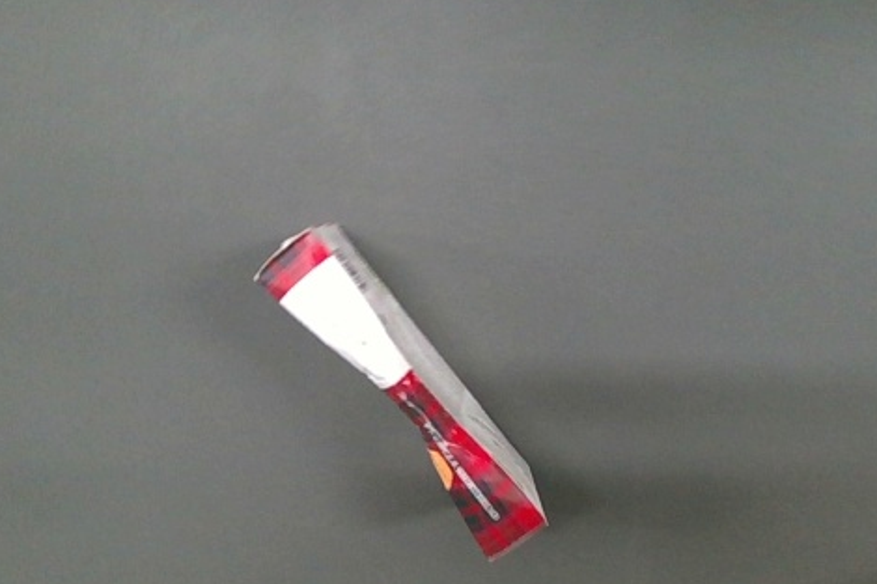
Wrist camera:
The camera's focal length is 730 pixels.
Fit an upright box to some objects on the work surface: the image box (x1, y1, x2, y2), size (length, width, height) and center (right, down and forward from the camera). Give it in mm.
red and white box: [256, 224, 547, 560]; [214, 47, 106]; [-14, 55, 443] mm

